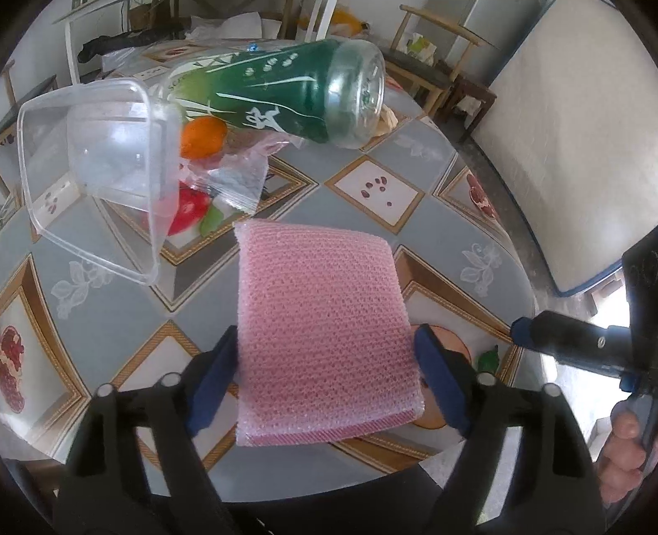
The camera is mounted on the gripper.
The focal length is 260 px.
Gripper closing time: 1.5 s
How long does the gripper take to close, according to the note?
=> The gripper takes 1.5 s to close.
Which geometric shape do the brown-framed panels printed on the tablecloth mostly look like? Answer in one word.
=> Diamond
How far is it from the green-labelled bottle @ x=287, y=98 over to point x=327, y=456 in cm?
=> The Euclidean distance from the green-labelled bottle @ x=287, y=98 to point x=327, y=456 measures 18.4 cm.
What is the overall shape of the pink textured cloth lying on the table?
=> It is roughly rectangular with rounded corners.
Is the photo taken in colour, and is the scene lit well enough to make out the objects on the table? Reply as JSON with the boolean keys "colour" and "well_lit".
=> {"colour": true, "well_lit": true}
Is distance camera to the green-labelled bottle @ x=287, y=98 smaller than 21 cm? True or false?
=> True
